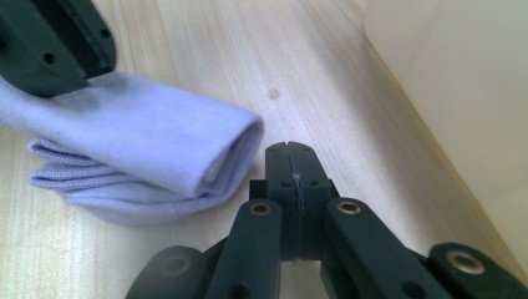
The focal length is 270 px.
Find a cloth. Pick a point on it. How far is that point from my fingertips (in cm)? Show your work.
Where the fingertips would meet: at (284, 170), depth ≈ 11.2 cm
Cloth: at (147, 147), depth ≈ 8.0 cm
Ahead = object depth - fingertip depth = 8.0 - 11.2 = -3.2 cm
Right of the fingertips ≈ -4.3 cm
Down from the fingertips ≈ -0.9 cm
Distance = √(ahead² + right² + down²) = √((-3.2)² + (-4.3)² + (-0.9)²) = 5.4 cm
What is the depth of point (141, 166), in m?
0.080
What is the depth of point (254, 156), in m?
0.119
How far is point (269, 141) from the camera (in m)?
0.122
